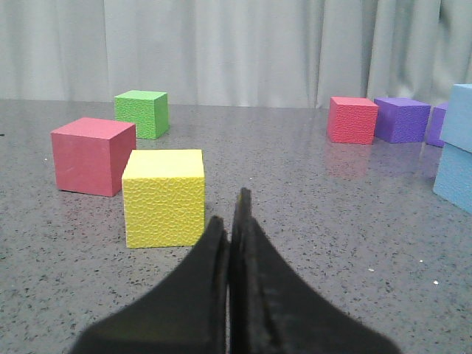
Q1. What depth would a depth sensor at the camera report for the red-pink cube near (92, 147)? Roughly is fine. Say it as you would aloud.
A1. fourteen inches

Q2. What's the minimum gripper opening that fits around the yellow cube near (163, 180)? Roughly is fine. Say it as you would aloud.
A2. two inches

Q3. What's the depth to the green cube near (144, 108)? Roughly is fine. Say it as you would aloud.
A3. twenty-one inches

Q4. If you stretched a string from the yellow cube near (163, 180) straight to the green cube near (144, 108), how long would it be? Roughly is fine. Say it as you would aloud.
A4. eleven inches

